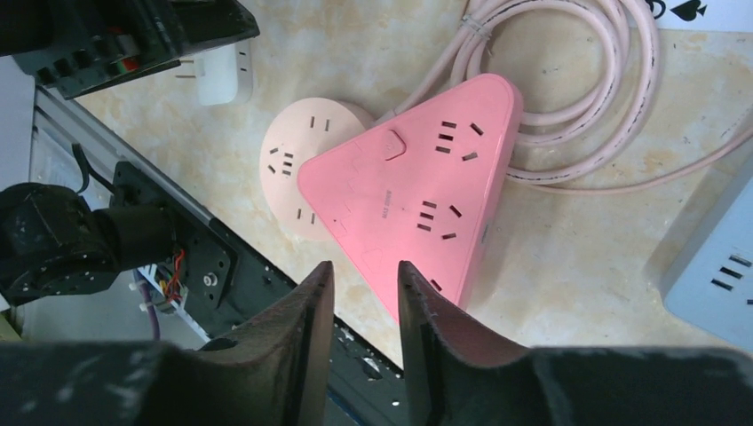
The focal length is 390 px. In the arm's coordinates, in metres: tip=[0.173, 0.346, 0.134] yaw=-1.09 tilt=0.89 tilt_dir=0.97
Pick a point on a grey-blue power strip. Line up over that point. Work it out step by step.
Grey-blue power strip: pixel (719, 256)
Going straight down, the gripper lands at: (428, 242)
Gap right in the picture ≈ 0.127 m
Gap up in the picture ≈ 0.001 m
Picture right, in the arm's axes = (cos(yaw), sin(yaw)) = (cos(-1.09), sin(-1.09)) = (0.462, -0.887)
Picture up, in the arm's axes = (-sin(yaw), cos(yaw)) = (0.887, 0.462)
Move = gap right · picture right + gap up · picture up = 0.127 · (0.462, -0.887) + 0.001 · (0.887, 0.462) = (0.060, -0.112) m
Goal = tip + move = (0.173, 0.346) + (0.060, -0.112) = (0.233, 0.234) m
Length of the move = √(0.060² + (-0.112)²) = 0.127 m
Lined up before moving (within 0.02 m)? 0.127 ≥ 0.02, so no
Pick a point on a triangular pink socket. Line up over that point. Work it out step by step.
Triangular pink socket: pixel (417, 195)
Going straight down, the gripper lands at: (428, 242)
Gap right in the picture ≈ -0.005 m
Gap up in the picture ≈ 0.024 m
Picture right, in the arm's axes = (cos(yaw), sin(yaw)) = (cos(-1.09), sin(-1.09)) = (0.462, -0.887)
Picture up, in the arm's axes = (-sin(yaw), cos(yaw)) = (0.887, 0.462)
Move = gap right · picture right + gap up · picture up = -0.005 · (0.462, -0.887) + 0.024 · (0.887, 0.462) = (0.019, 0.016) m
Goal = tip + move = (0.173, 0.346) + (0.019, 0.016) = (0.192, 0.362) m
Length of the move = √(0.019² + 0.016²) = 0.025 m
Lined up before moving (within 0.02 m)? 0.025 ≥ 0.02, so no
